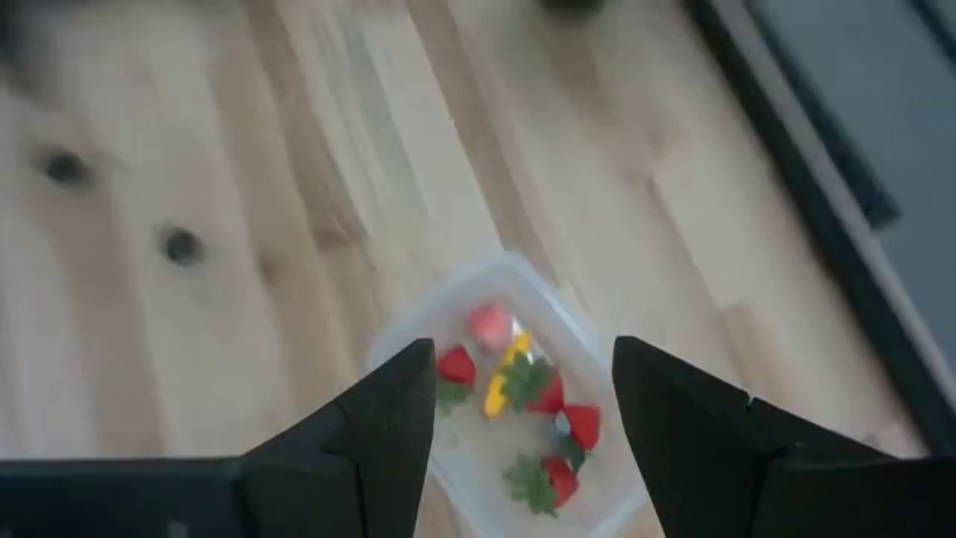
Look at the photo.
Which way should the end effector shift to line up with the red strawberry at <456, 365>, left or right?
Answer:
left
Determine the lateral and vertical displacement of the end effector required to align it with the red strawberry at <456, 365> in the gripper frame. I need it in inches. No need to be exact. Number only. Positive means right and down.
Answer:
[-1, 4]
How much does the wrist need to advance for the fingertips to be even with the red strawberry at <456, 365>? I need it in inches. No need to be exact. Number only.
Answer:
7
